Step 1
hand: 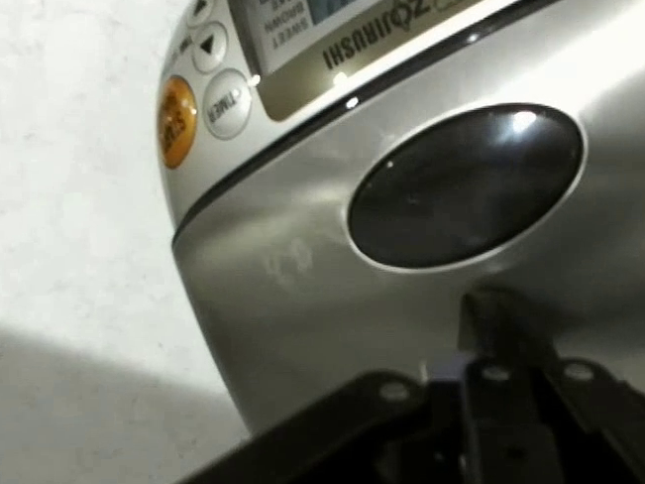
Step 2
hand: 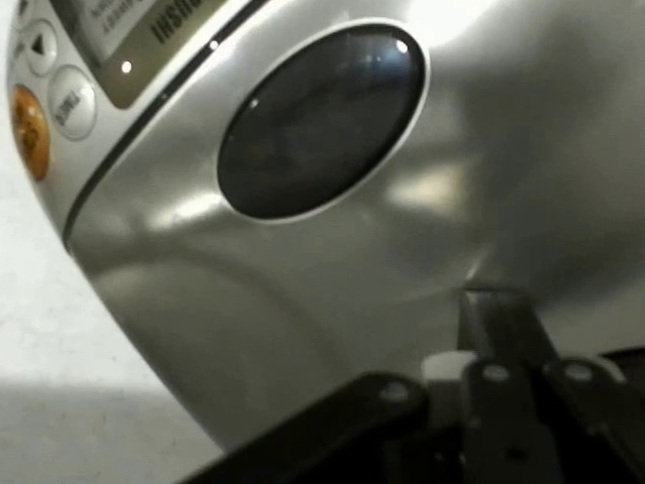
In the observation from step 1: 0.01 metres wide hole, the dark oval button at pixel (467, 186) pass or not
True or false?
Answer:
false
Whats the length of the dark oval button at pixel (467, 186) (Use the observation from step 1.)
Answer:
around 0.061 metres
